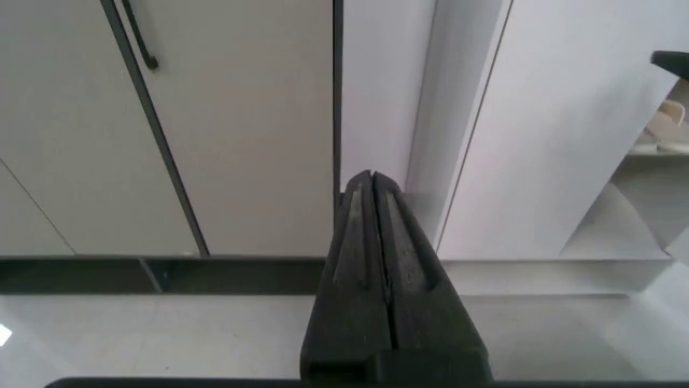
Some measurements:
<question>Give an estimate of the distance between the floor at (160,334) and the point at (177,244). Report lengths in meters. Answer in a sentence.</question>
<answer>distance from the floor at (160,334) to the point at (177,244) is roughly 0.199 metres</answer>
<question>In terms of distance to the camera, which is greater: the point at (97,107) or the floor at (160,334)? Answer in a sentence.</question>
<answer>Of the point at (97,107) and the floor at (160,334), the more distant from the viewpoint is the floor at (160,334).</answer>
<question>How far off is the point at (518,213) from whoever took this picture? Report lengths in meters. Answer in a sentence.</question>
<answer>The depth of the point at (518,213) is 0.570 metres.</answer>
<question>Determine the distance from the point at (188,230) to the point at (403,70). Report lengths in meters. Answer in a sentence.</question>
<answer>The real-world distance between the point at (188,230) and the point at (403,70) is approximately 0.478 metres.</answer>
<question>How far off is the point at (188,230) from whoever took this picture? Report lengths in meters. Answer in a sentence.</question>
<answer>The point at (188,230) lies at roughly 0.576 metres from the camera.</answer>
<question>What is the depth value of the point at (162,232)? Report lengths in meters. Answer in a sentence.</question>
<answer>The distance from the camera to the point at (162,232) is 0.577 metres.</answer>
